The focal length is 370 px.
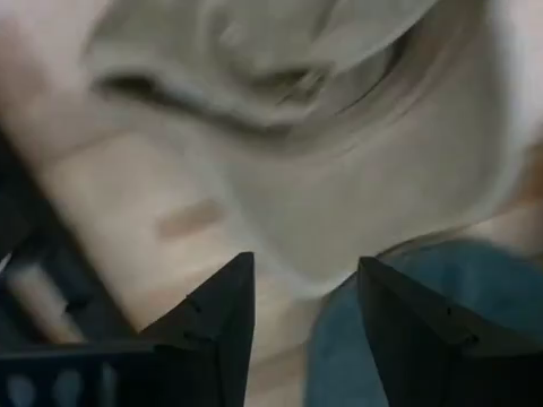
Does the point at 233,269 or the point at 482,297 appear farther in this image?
the point at 482,297

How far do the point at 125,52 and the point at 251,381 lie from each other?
10.18 inches

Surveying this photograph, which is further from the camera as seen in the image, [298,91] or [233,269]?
[298,91]

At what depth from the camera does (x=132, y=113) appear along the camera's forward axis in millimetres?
214

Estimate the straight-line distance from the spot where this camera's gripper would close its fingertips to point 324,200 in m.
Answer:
0.140

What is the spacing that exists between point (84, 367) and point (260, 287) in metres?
0.236

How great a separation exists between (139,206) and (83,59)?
3.54 inches

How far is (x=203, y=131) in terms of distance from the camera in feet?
0.727

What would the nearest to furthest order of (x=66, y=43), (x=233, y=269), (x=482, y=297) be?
(x=233, y=269) < (x=66, y=43) < (x=482, y=297)

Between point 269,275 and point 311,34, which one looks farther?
point 269,275

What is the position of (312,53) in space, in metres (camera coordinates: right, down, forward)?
(0.024, -0.086, 0.210)

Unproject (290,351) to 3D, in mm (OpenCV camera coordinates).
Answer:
(15, 118, 292)

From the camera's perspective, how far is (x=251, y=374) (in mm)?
298

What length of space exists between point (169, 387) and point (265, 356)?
27.2 centimetres

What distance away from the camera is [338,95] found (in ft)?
0.723

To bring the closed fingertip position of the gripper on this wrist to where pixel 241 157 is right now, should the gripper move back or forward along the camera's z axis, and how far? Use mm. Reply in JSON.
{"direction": "forward", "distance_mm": 121}

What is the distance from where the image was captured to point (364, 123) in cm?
22.8

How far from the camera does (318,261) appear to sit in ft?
0.863

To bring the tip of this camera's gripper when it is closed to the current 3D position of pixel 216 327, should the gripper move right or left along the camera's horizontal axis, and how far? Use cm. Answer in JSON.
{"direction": "left", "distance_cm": 2.2}

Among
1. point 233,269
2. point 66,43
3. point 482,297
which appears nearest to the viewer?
point 233,269

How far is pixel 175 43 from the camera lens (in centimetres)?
20.3

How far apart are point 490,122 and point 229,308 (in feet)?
0.769

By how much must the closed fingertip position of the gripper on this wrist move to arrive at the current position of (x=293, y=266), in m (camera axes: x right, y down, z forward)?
(0.004, 0.025, 0.153)

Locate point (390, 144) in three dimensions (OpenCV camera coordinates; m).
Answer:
(0.077, -0.038, 0.235)

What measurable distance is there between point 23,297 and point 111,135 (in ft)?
0.400

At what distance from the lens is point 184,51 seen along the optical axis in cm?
20.4

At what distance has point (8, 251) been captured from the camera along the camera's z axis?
193 mm
